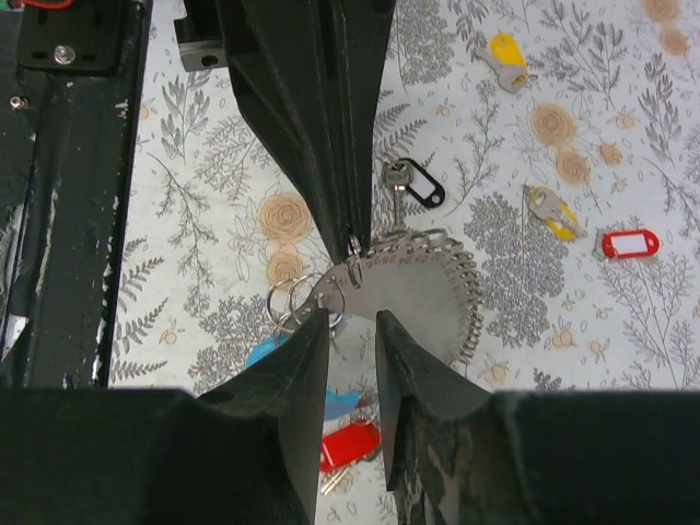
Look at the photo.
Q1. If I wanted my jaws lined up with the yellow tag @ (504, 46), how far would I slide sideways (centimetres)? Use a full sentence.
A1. Relative to the jaws, the side-to-side position of the yellow tag @ (504, 46) is 13.1 centimetres right.

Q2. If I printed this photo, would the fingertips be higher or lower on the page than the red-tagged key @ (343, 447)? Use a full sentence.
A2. The fingertips are higher in the photo.

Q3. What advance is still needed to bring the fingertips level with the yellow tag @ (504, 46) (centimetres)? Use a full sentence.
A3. To be level with the yellow tag @ (504, 46), the gripper must still advance 30.3 centimetres.

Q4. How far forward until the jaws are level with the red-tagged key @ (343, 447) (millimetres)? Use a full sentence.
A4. Ignoring sideways offset, the red-tagged key @ (343, 447) is ahead of the fingertips along the gripper's pointing direction by 8 millimetres.

